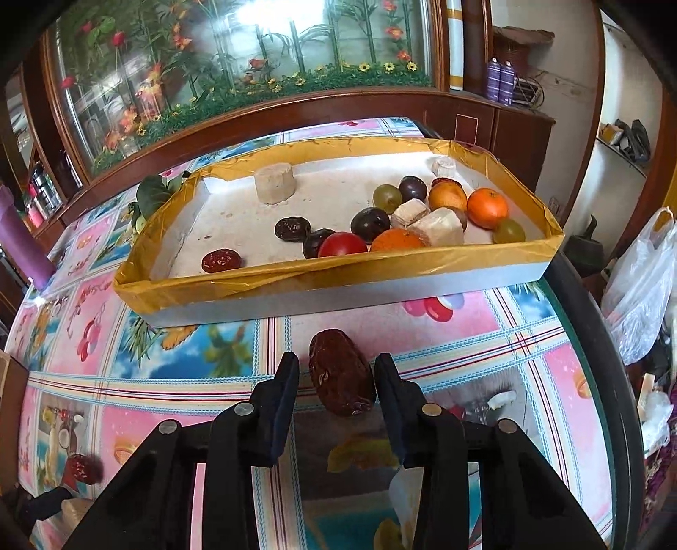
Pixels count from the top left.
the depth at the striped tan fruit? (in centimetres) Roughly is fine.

I can't tell, because I don't see any striped tan fruit.

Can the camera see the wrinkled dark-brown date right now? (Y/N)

Y

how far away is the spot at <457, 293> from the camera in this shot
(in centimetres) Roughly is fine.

15 centimetres.

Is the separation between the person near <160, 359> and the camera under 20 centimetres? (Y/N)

I can't tell, because I don't see any person.

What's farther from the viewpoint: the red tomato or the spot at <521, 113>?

The spot at <521, 113> is the farther one.

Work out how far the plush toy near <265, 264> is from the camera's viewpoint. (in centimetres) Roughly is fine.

No plush toy in view, so I can't say.

